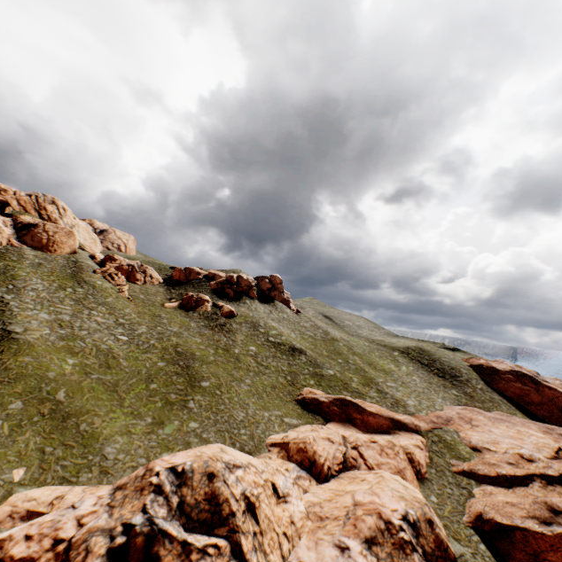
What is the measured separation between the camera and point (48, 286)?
44.4 meters

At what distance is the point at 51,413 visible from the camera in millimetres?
26006

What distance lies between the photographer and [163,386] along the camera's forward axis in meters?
34.8

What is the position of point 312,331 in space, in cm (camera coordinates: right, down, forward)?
(745, 1223, 6701)

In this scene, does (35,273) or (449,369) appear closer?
(35,273)

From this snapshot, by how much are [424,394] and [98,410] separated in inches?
2036

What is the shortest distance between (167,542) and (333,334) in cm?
5798

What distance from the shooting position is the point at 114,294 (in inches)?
2027

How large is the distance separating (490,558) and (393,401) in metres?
22.4

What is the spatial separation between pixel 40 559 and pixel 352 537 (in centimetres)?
1837

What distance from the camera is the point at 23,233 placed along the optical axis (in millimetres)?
54780

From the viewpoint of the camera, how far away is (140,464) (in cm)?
2450

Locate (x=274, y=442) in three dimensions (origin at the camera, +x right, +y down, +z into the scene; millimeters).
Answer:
(-709, 17447, 30410)

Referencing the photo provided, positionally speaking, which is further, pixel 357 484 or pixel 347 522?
pixel 357 484

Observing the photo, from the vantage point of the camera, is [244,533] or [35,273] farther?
[35,273]

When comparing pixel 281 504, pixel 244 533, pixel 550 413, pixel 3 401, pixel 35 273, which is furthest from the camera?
pixel 550 413

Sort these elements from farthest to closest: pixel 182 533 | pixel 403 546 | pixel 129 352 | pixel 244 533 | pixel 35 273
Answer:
1. pixel 35 273
2. pixel 129 352
3. pixel 403 546
4. pixel 244 533
5. pixel 182 533

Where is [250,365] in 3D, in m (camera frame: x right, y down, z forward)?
(-4.94, 13.81, 45.86)

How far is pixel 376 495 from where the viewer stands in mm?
22852

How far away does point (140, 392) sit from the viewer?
108ft

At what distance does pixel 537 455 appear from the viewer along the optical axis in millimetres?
35432

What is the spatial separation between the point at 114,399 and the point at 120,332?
14.9 meters

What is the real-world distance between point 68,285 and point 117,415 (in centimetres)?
2909
